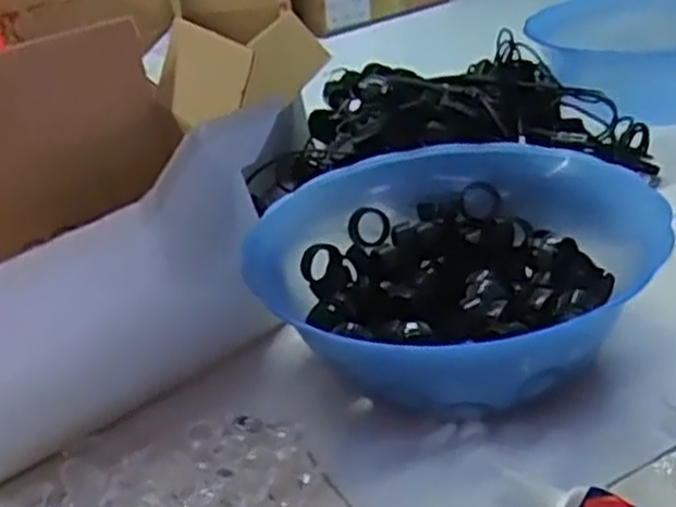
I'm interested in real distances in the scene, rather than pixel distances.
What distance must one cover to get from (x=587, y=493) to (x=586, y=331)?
0.077 m

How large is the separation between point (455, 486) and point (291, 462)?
0.091 meters

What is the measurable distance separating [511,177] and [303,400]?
222 millimetres

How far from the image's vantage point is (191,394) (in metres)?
0.509

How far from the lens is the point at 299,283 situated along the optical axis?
535 millimetres

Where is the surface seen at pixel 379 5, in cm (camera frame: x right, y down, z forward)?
(6.6, -39.5, 133.2)

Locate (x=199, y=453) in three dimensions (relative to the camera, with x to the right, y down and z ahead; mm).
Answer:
(-78, 113, 452)

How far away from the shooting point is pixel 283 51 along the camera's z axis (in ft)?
2.579

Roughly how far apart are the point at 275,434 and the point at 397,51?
0.905m

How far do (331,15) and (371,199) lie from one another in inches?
29.34

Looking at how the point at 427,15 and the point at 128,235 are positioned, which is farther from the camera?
the point at 427,15

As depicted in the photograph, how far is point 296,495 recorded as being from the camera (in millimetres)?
423

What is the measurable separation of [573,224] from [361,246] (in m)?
0.151

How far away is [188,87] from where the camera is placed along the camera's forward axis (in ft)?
1.794

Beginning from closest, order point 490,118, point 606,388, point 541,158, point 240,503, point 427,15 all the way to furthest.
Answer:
point 240,503
point 606,388
point 541,158
point 490,118
point 427,15

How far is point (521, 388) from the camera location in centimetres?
42.5

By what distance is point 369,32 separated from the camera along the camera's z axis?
1238 millimetres

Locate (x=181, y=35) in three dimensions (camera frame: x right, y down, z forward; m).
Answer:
(-0.109, -0.151, 0.573)

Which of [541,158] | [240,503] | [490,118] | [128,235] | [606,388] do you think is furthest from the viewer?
[490,118]

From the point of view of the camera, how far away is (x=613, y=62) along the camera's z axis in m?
0.736

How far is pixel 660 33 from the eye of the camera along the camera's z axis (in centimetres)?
94.0

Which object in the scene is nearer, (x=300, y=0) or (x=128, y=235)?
(x=128, y=235)

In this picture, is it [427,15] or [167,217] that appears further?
[427,15]
